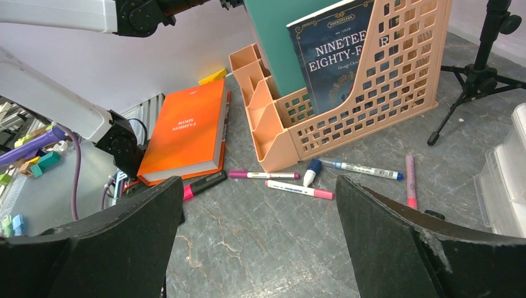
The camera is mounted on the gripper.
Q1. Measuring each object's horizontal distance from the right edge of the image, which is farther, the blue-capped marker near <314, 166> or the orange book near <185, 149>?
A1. The orange book

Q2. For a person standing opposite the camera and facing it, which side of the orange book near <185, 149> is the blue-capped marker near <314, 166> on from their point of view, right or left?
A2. Left

